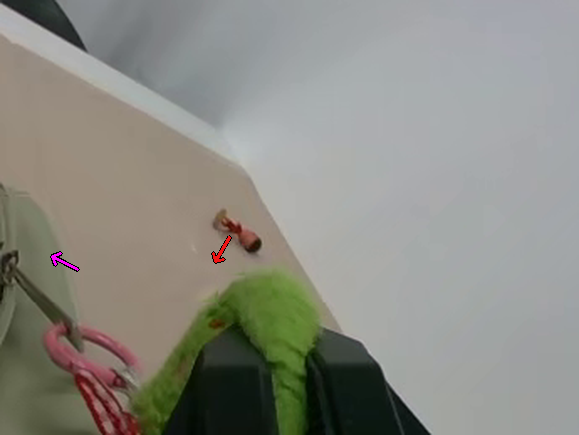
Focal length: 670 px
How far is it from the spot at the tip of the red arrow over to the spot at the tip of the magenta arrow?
Somewhere around 48.4 cm.
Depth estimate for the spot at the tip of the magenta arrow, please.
About 19.7 cm from the camera.
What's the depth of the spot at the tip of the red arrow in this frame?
Looks like 68.0 cm.
